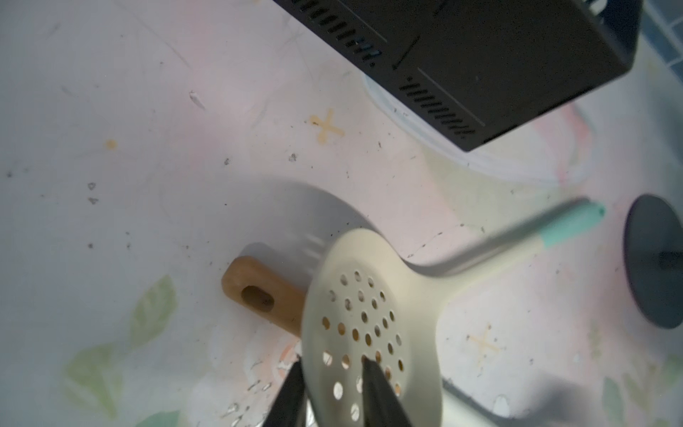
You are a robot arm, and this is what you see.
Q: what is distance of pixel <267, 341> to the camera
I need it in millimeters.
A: Roughly 131 mm.
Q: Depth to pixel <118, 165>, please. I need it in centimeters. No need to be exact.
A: About 12 cm.
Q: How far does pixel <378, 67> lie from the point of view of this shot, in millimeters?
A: Approximately 155 mm.
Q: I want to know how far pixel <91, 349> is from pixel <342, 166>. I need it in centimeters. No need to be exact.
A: My estimate is 15 cm.
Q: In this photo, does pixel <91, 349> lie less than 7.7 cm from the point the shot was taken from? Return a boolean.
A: False
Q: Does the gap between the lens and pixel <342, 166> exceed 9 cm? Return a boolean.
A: True
